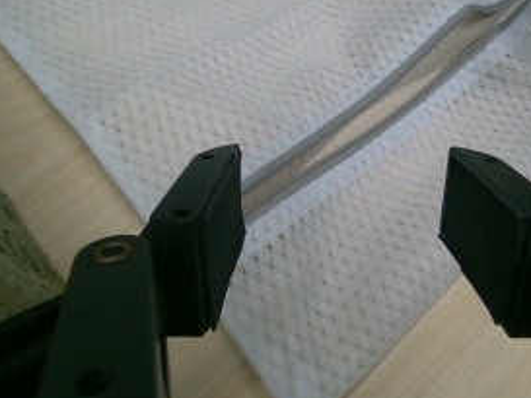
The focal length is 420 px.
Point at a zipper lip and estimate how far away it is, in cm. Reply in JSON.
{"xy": [360, 121], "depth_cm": 21.8}
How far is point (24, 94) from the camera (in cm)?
20.2
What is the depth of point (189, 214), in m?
0.078
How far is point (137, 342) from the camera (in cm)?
5.5
